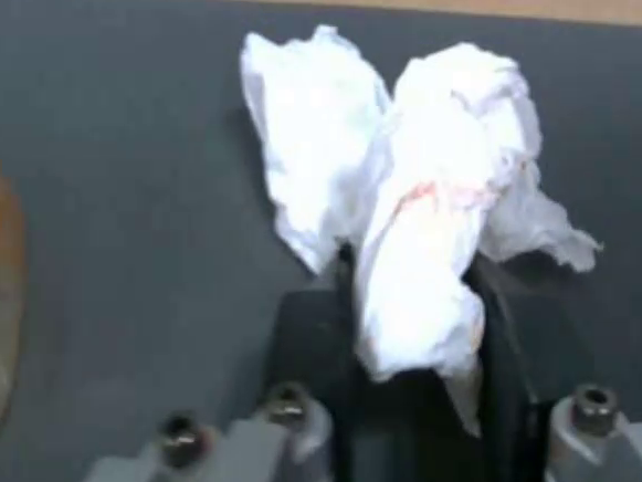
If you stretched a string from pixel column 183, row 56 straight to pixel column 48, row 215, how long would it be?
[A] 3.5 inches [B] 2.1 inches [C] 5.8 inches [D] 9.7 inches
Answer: [B]
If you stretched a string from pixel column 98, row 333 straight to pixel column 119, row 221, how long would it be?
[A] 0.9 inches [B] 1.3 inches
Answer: [A]
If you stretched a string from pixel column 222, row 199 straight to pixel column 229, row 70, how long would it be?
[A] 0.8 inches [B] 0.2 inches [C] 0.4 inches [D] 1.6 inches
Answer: [D]
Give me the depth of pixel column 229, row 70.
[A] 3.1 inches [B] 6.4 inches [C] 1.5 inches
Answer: [B]
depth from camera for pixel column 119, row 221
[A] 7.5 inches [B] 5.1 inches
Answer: [B]
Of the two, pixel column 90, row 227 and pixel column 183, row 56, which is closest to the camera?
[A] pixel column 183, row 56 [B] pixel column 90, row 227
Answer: [B]
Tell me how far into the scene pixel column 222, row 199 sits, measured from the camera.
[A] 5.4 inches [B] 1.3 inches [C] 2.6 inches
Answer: [A]
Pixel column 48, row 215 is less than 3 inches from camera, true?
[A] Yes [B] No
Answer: [B]
